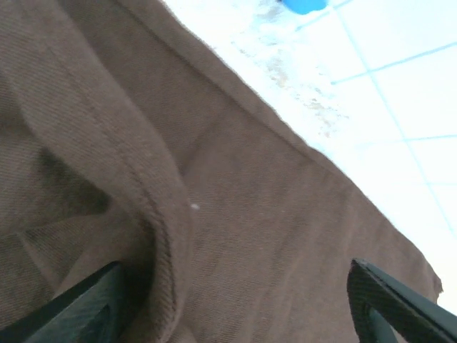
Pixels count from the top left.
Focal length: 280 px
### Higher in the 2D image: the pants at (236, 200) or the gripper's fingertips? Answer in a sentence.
In the 2D image, the pants at (236, 200) appears higher than the gripper's fingertips.

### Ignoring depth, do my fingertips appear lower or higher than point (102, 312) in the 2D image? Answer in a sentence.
In the 2D image, the fingertips appear higher than point (102, 312).

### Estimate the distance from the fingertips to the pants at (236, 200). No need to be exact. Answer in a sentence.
I'd put it at 114 mm.

